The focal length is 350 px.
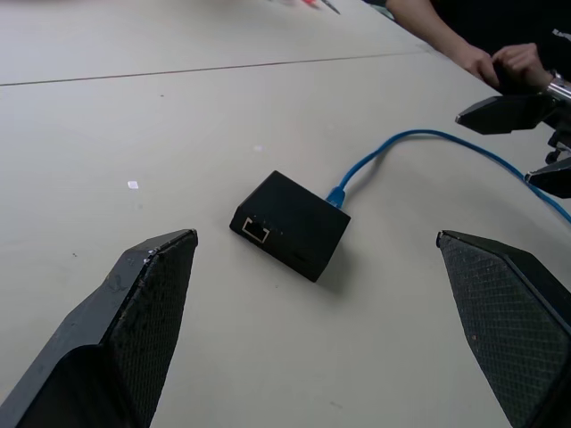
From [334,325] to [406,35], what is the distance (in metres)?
0.70

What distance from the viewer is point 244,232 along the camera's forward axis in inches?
7.62

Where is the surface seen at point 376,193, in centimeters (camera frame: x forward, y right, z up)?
(27.1, 6.9, 1.7)

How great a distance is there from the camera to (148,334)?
0.07 m

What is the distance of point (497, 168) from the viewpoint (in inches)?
15.01

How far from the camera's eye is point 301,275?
0.19 m

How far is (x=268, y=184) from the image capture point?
0.678ft

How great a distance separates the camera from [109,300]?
0.06m

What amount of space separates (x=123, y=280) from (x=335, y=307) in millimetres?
135

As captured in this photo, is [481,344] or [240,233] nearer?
[481,344]

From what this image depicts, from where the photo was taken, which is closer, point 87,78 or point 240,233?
point 240,233

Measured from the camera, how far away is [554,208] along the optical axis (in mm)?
360

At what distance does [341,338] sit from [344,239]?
2.76 inches

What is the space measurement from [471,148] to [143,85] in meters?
0.34

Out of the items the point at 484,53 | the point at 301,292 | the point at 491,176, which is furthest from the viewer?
the point at 484,53

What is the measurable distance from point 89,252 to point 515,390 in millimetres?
156

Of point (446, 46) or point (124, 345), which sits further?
point (446, 46)

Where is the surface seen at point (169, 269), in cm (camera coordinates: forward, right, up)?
(8.1, -2.7, -1.2)

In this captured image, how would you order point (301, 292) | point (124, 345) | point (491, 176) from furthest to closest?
point (491, 176) > point (301, 292) > point (124, 345)

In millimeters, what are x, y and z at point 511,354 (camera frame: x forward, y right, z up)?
(69, 45, -28)

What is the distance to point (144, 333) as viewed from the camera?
0.07 m

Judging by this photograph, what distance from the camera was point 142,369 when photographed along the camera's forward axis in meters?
0.07

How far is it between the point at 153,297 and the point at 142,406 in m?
0.02
